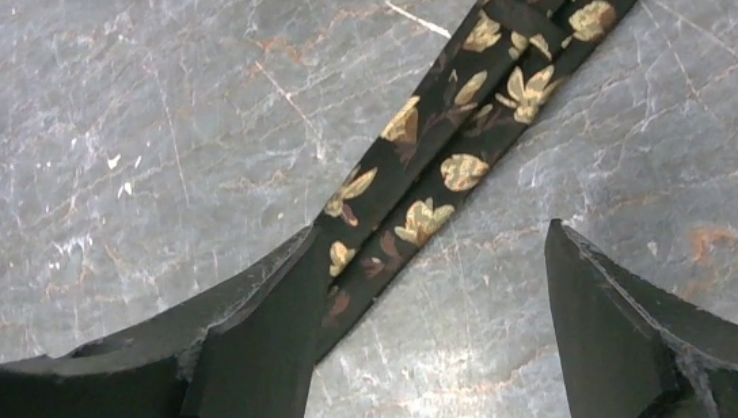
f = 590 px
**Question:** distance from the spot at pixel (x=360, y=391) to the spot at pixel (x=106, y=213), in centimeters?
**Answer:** 21.2 cm

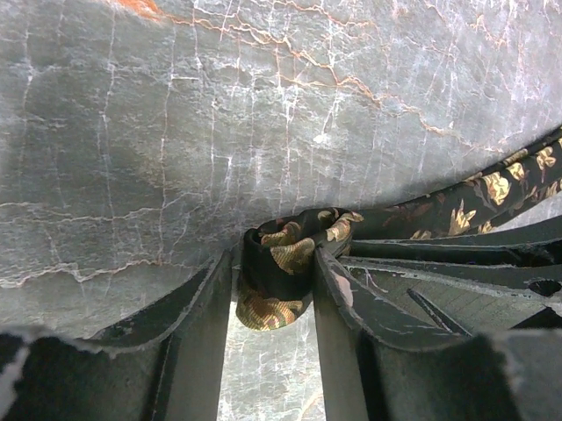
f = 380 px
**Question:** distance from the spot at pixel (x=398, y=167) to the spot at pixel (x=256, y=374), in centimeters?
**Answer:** 12.9 cm

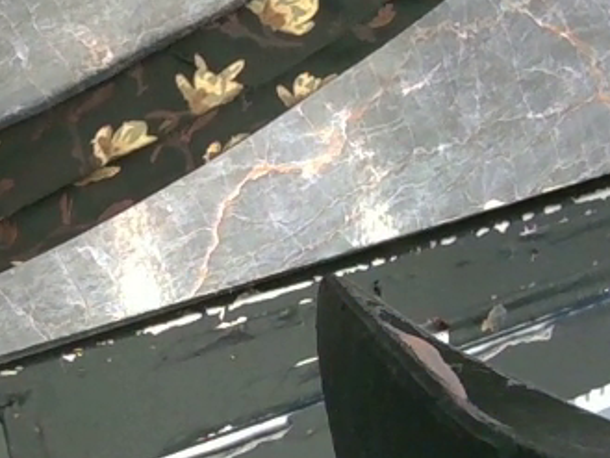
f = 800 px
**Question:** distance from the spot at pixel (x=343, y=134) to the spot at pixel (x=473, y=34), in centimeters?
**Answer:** 8.3 cm

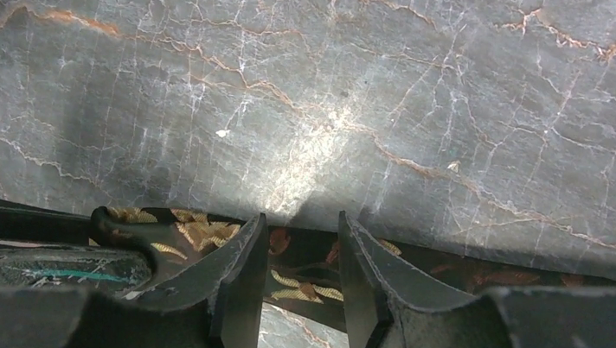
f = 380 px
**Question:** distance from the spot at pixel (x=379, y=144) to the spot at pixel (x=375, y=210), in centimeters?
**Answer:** 2.8 cm

